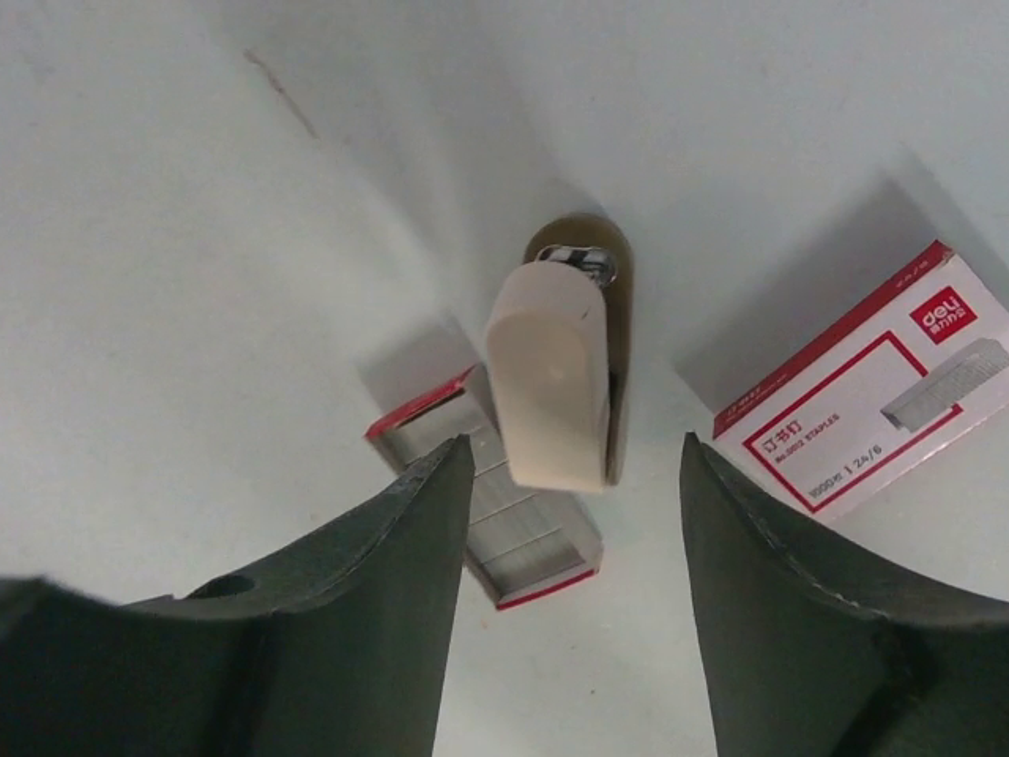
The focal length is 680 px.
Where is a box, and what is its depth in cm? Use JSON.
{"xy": [926, 358], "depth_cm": 15.2}
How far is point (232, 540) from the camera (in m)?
0.230
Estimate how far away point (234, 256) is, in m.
0.189
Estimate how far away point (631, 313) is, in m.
0.172
